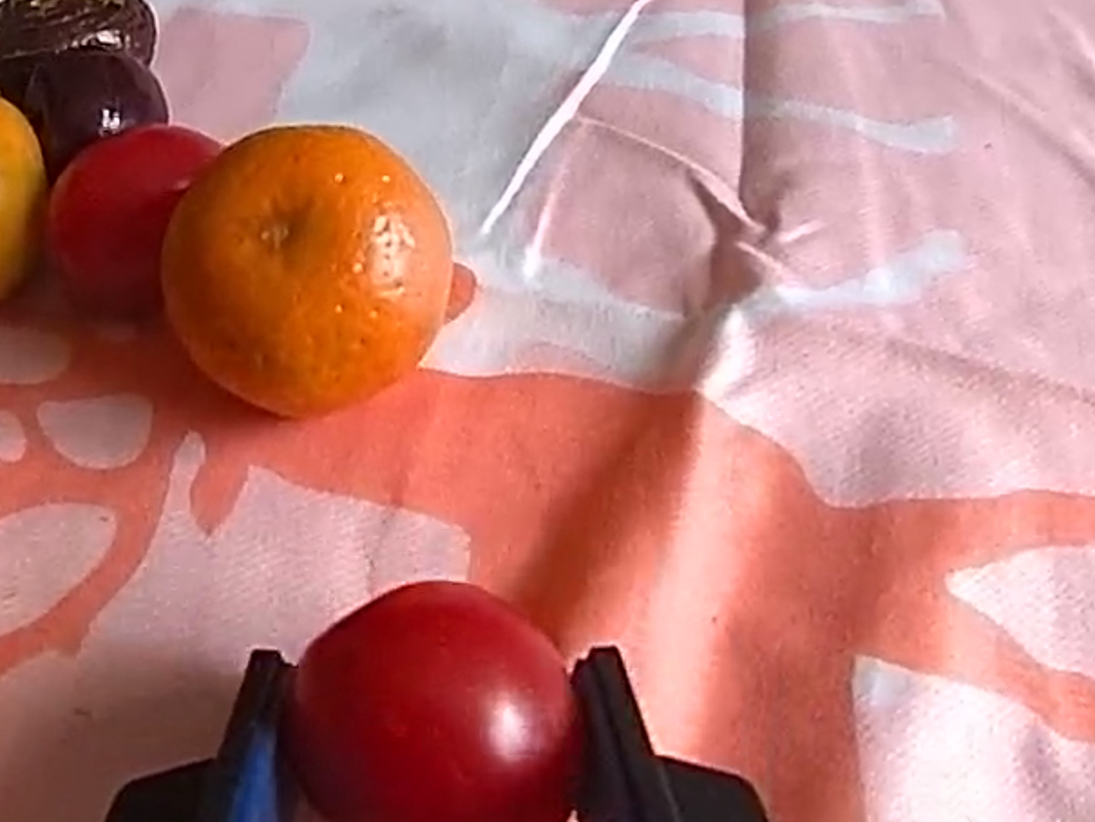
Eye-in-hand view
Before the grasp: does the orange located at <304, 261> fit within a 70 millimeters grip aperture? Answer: yes
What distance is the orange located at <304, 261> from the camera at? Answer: roughly 142 millimeters
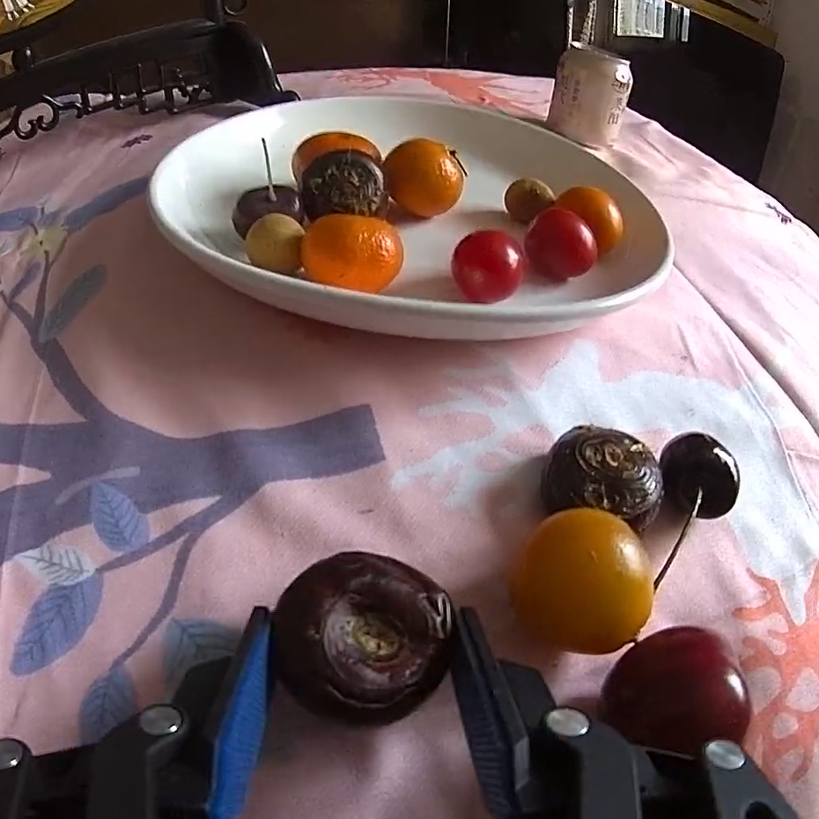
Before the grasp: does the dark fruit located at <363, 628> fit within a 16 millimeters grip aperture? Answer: no
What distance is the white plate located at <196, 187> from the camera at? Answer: roughly 237 millimeters
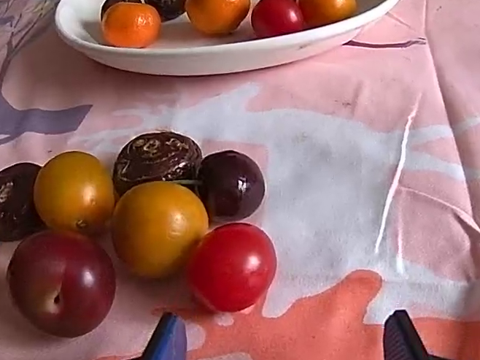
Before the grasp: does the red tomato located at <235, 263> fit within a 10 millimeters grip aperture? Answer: no
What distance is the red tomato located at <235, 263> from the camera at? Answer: roughly 146 millimeters
